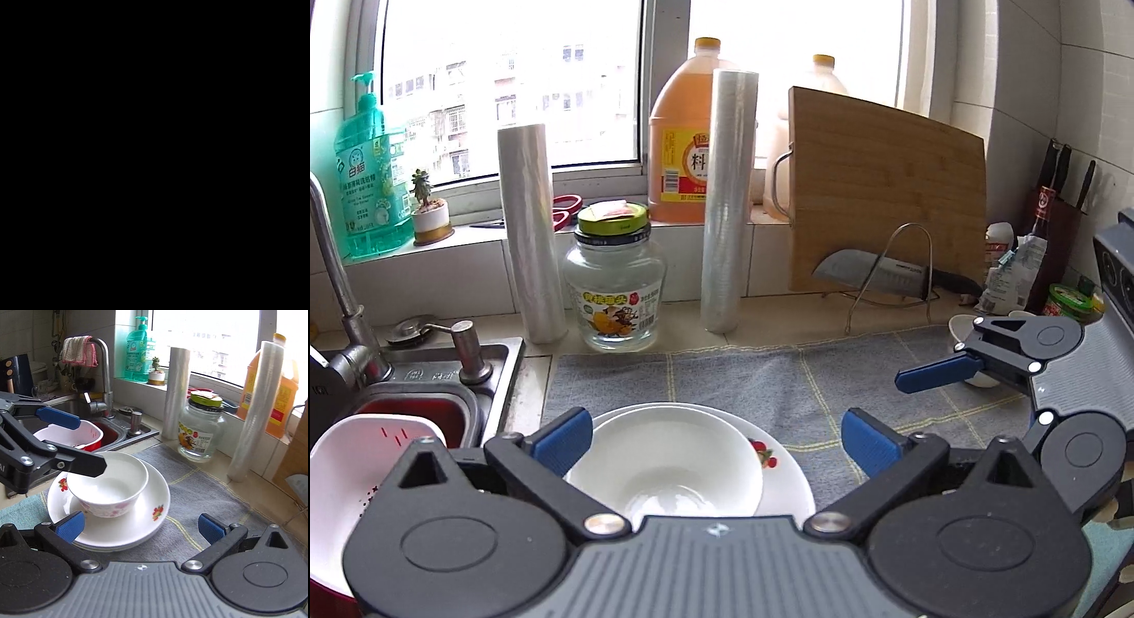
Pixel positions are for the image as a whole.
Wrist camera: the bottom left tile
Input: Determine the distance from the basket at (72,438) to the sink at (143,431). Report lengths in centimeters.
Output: Around 23.7 centimeters.
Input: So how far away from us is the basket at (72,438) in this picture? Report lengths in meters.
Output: Approximately 0.535 meters.
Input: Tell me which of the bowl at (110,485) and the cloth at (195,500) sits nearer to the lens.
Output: The nearer one is the bowl.
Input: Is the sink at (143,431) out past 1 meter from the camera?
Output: no
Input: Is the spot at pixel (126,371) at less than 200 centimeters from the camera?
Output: yes
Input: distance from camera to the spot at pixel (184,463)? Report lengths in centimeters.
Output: Roughly 39.5 centimeters.
